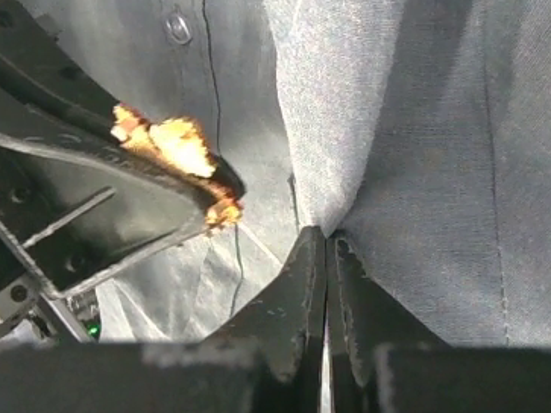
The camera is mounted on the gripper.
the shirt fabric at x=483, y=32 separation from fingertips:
6.2cm
